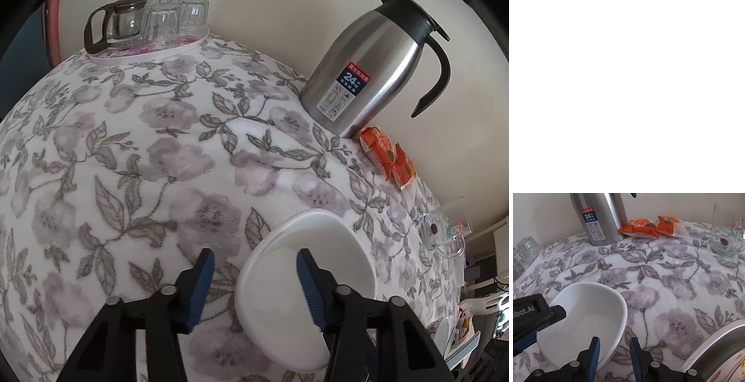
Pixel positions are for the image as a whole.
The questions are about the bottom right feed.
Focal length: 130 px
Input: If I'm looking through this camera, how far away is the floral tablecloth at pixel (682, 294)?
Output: 19.3 cm
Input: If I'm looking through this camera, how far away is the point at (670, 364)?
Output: 13.1 cm
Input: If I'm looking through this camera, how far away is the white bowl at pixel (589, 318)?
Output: 19.0 cm
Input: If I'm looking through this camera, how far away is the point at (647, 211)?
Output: 38.9 cm
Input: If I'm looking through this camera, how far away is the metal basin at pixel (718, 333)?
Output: 9.1 cm
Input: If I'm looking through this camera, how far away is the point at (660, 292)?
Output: 20.1 cm
